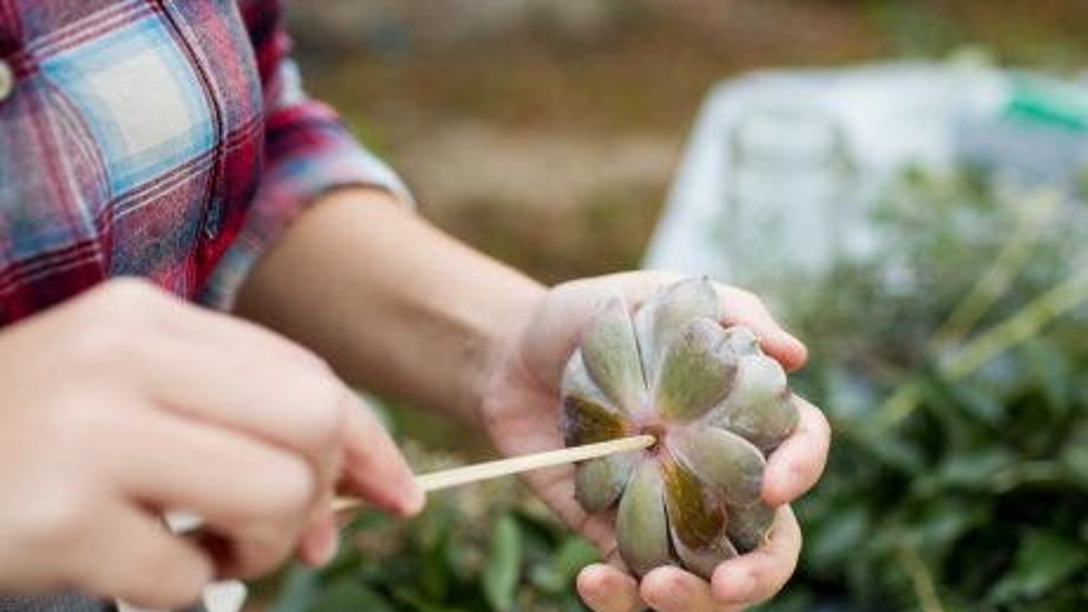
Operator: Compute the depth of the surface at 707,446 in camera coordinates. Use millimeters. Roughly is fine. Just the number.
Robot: 576
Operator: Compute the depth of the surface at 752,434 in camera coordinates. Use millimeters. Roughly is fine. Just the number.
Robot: 578
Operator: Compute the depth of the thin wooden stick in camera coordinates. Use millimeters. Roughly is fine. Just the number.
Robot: 572
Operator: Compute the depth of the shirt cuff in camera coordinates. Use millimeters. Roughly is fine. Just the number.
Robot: 721
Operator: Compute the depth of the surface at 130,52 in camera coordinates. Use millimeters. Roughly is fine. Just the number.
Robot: 562
